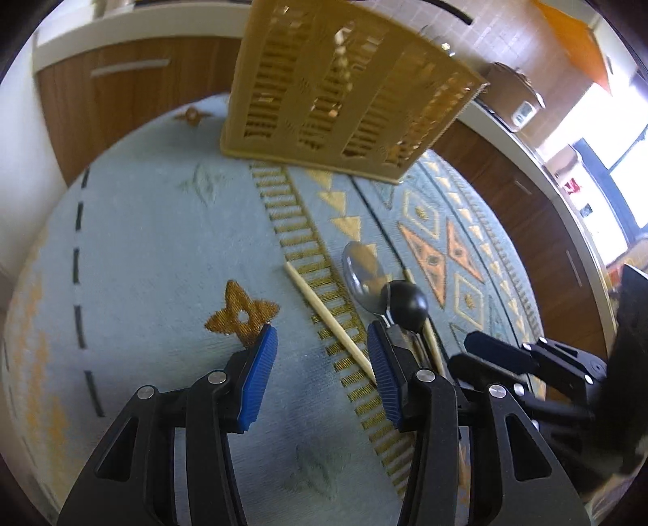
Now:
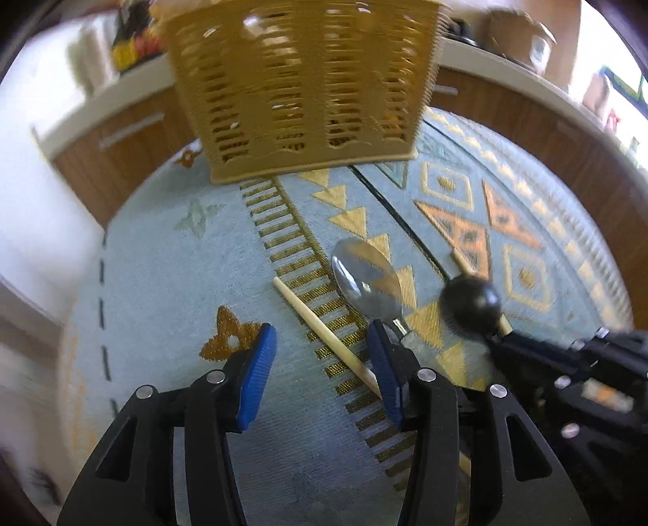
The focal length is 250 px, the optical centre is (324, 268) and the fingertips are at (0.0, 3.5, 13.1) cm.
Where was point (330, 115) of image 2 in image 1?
[356, 130]
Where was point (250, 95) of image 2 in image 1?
[301, 88]
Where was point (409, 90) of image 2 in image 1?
[425, 133]
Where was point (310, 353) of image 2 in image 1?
[313, 333]
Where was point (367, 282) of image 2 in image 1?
[366, 282]
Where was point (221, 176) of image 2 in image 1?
[234, 148]
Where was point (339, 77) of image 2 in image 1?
[380, 103]
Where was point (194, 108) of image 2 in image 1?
[245, 77]
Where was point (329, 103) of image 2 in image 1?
[360, 121]
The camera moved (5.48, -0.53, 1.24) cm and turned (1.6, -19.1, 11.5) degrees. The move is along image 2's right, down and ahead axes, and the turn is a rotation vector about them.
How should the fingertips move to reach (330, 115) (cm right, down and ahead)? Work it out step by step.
Same point in image 1: (356, 130)
Lens distortion: significant, but it mostly cancels in the depth
With the camera's turn undone = (356, 130) rotated by (-1.6, 19.1, -11.5) degrees = (415, 115)
Disparity in x = 415 − 330 = 85 px
Pixels from centre = 415 − 324 = 91 px
Depth = (focal length × move right − pixels from centre × move ahead) / disparity = (250 × 5.48 − 91 × 1.24) / 85 = (1370 − 112.84) / 85 = 1257.16 / 85 = 14.8 cm
Right of the camera ≈ 0.5 cm
Down from the camera ≈ -10.4 cm
From the fingertips = (right, down, depth) − fingertips = (0.5, -10.4, 14.8) − (0.0, 3.5, 13.1) = (0.5, -13.9, 1.7) cm
Would closing now pinch that exact spot? no
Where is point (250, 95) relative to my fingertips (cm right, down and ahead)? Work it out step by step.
Same point in image 1: (301, 88)
Lens distortion: significant, but it mostly cancels in the depth
With the camera's turn undone = (301, 88) rotated by (-1.6, 19.1, -11.5) degrees = (350, 98)
Disparity in x = 350 − 250 = 100 px
Pixels from centre = 350 − 324 = 26 px
Depth = (focal length × move right − pixels from centre × move ahead) / disparity = (250 × 5.48 − 26 × 1.24) / 100 = (1370 − 32.24) / 100 = 1337.76 / 100 = 13.4 cm
Right of the camera ≈ -5.0 cm
Down from the camera ≈ -11.7 cm
From the fingertips = (right, down, depth) − fingertips = (-5.0, -11.7, 13.4) − (0.0, 3.5, 13.1) = (-5.0, -15.2, 0.3) cm
Would closing now pinch that exact spot? no
